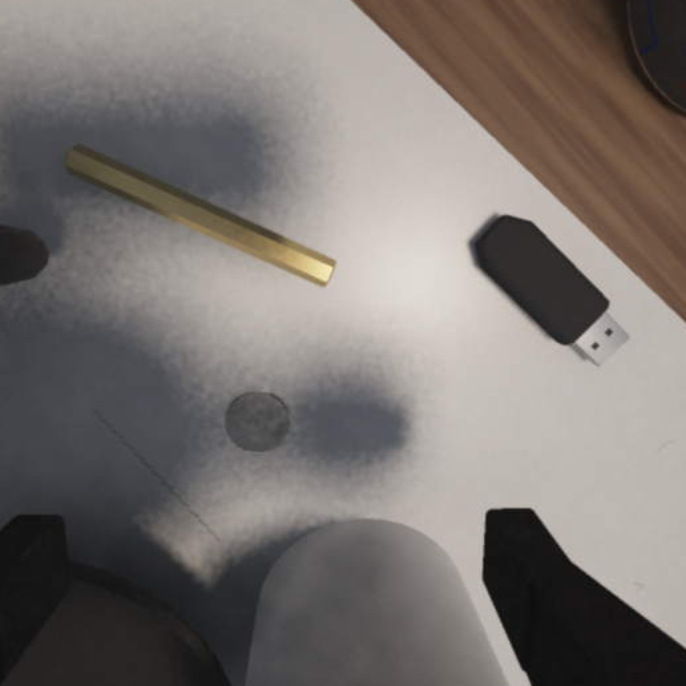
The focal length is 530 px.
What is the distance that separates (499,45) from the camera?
13.9 centimetres

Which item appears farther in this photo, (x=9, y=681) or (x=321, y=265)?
(x=9, y=681)

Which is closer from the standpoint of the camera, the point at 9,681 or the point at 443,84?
the point at 443,84

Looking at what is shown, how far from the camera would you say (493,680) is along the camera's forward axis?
4.56 inches

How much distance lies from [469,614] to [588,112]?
138 mm

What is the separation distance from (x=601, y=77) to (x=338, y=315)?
0.317ft

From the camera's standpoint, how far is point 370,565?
0.459 ft

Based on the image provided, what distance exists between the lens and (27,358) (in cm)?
14.7

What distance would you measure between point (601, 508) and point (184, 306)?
0.465ft

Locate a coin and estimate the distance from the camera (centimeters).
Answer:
[257,420], 15.3 centimeters

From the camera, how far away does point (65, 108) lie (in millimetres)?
135

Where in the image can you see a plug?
[549, 287]

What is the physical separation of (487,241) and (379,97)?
48 mm

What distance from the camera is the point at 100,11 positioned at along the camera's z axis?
0.430ft

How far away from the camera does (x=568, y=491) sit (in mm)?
165

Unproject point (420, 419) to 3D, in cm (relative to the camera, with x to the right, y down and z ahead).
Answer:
(2.3, 2.3, 15.8)

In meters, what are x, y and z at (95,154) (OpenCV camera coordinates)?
(-0.063, -0.048, 0.133)

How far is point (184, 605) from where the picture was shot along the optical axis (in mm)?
165
